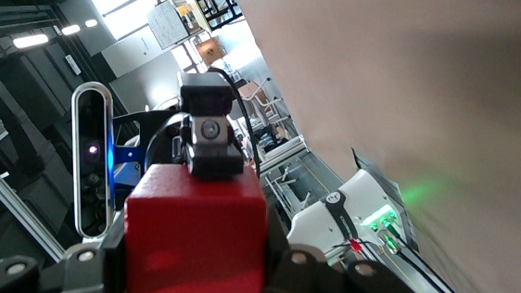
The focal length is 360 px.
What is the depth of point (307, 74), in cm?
99.7
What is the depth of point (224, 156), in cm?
15.3
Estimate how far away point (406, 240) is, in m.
0.90
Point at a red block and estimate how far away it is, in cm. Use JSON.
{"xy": [194, 230], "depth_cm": 12.4}
